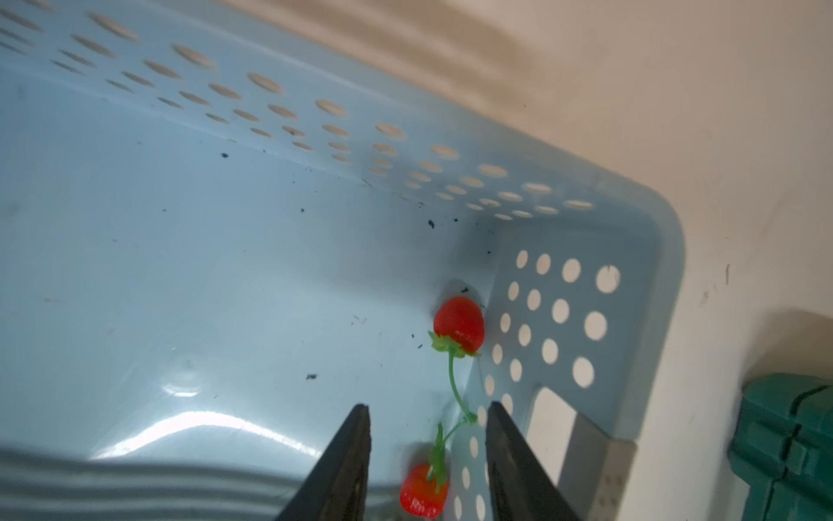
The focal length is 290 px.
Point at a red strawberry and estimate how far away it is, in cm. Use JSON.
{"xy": [423, 496], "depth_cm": 14.8}
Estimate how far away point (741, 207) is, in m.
0.209
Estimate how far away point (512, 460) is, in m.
0.071
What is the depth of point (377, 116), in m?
0.075
